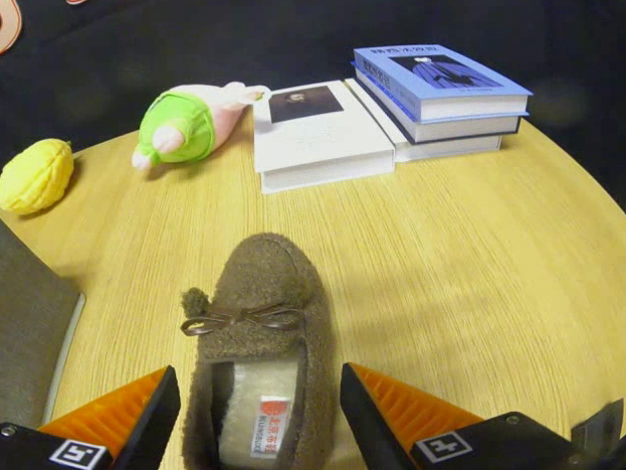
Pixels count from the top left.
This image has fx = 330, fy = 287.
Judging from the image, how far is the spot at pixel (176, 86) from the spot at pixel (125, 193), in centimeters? 35.1 cm
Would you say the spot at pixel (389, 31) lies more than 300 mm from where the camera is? yep
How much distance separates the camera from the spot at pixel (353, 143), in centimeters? 37.0 cm
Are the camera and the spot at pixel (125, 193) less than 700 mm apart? yep
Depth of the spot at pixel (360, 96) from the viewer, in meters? 0.472 m
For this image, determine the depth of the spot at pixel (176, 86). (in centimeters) 60.7 cm
